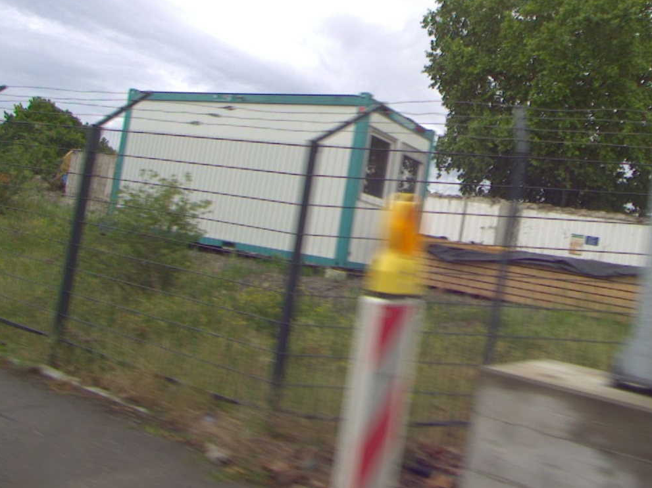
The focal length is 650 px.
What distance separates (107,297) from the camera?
27.2 feet

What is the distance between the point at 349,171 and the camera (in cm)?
1081

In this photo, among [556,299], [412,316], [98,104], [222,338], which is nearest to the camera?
[412,316]

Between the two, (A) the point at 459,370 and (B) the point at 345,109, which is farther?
(B) the point at 345,109

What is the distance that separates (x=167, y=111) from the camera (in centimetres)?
1360

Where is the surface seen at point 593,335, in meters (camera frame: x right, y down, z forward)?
(2.78, 0.91, 6.42)

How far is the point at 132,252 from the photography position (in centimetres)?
801

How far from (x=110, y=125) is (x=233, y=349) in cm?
261

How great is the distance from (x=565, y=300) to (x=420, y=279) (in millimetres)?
7558

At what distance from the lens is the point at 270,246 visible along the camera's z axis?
11601 millimetres

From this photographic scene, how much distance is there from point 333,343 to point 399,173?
17.4 ft

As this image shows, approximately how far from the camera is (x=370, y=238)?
11.1m

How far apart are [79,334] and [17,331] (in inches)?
32.1

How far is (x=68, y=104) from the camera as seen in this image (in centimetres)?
692

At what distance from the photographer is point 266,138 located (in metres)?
12.0

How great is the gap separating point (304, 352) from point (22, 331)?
2500mm

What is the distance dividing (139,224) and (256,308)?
1.74 meters

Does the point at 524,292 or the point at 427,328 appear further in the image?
the point at 524,292

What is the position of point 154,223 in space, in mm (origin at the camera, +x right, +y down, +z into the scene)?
(-2004, -232, 8156)

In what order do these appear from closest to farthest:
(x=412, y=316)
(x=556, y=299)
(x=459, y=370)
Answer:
(x=412, y=316)
(x=459, y=370)
(x=556, y=299)

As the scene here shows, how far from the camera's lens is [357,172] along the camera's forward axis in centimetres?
1064

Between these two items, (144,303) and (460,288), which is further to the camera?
(460,288)

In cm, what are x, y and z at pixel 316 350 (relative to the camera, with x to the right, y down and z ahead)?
(-8, 103, 659)
